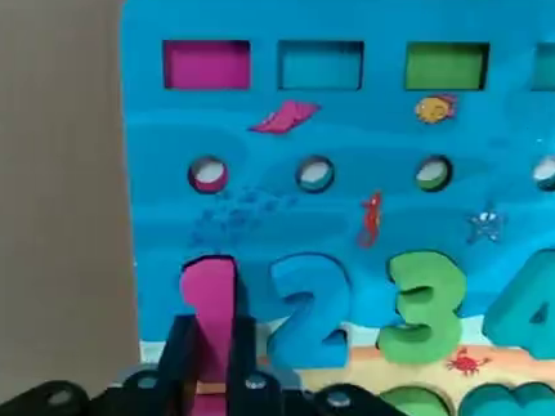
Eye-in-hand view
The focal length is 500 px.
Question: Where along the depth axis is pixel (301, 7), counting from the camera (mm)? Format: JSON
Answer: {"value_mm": 141}

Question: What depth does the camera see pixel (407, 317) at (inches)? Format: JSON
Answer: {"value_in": 6.7}

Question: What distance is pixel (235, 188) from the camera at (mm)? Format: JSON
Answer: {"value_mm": 157}

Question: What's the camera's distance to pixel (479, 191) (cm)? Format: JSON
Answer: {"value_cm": 16.6}

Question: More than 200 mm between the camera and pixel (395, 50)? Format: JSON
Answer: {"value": false}

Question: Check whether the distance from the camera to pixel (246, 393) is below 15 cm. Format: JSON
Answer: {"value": true}

